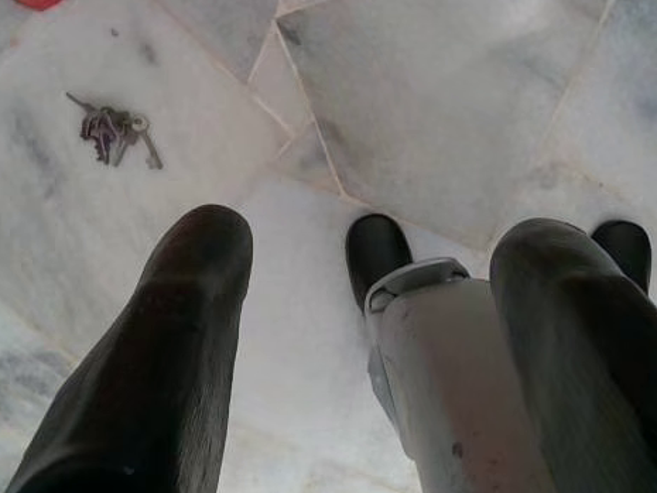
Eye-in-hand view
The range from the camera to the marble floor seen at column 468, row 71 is 63 centimetres.
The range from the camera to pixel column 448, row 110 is 63 centimetres.
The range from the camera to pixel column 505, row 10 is 62 centimetres.
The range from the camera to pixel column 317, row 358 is 66 centimetres.
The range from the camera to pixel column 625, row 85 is 62 centimetres.
